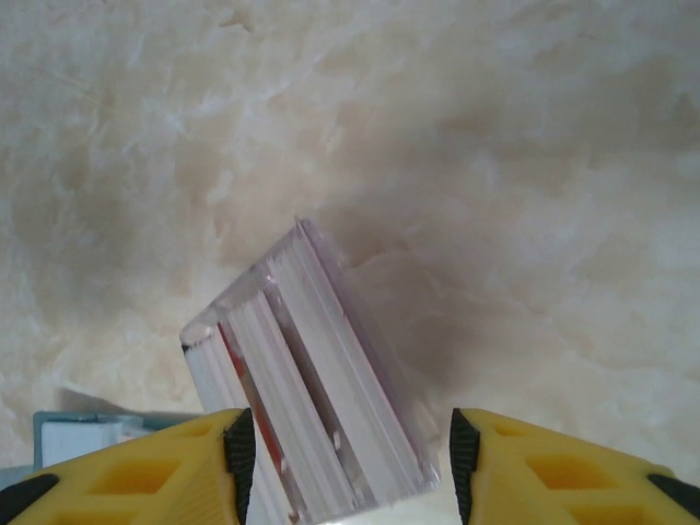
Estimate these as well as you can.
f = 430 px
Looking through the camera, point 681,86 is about 16.4 cm away.
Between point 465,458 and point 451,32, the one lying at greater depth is point 451,32.
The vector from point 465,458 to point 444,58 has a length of 18.6 cm.
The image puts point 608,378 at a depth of 17.0 cm.
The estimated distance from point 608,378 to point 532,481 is 13.2 cm.
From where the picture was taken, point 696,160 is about 16.1 cm away.
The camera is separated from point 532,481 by 6.2 cm.
